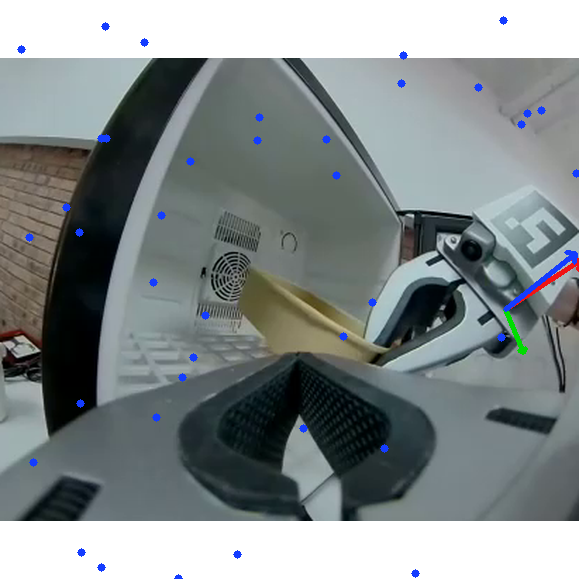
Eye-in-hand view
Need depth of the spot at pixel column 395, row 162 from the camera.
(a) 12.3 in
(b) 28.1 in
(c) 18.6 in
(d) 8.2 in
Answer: b
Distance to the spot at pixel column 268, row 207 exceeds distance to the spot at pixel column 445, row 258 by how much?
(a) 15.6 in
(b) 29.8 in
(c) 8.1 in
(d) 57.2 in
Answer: c
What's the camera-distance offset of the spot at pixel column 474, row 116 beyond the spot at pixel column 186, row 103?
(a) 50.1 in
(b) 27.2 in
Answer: b
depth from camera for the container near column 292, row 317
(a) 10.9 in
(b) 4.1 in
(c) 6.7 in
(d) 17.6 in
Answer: c
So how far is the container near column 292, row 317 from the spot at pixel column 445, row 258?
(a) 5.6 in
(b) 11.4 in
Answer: a
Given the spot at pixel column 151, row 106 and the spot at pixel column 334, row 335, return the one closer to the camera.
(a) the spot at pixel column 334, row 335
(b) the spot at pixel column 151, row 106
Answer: b
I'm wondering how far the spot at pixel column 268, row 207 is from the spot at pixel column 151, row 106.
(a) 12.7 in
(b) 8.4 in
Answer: a
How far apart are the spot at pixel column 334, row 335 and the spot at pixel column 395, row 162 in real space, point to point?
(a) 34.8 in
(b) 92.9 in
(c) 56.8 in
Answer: a
